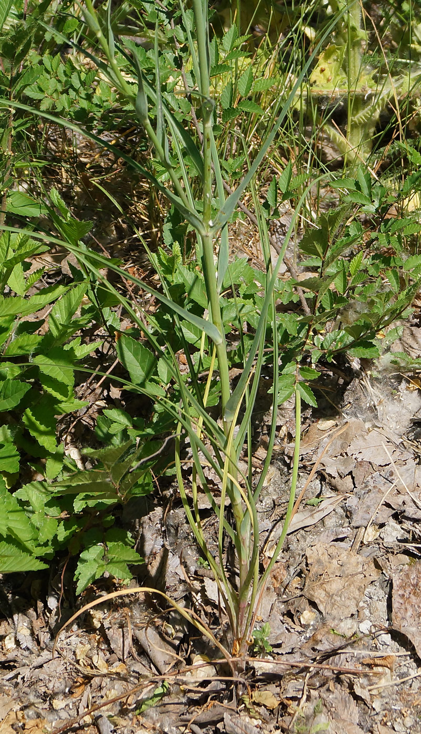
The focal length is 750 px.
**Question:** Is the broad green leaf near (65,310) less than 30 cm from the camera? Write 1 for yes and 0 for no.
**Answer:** 0

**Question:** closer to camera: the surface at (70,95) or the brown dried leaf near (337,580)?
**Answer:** The brown dried leaf near (337,580)

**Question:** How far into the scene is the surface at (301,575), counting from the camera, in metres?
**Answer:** 0.680 m

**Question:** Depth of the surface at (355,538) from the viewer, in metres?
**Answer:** 0.695 m

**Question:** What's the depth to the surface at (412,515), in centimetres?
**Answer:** 70.0 cm

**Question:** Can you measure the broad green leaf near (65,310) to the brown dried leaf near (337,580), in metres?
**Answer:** 0.341 m

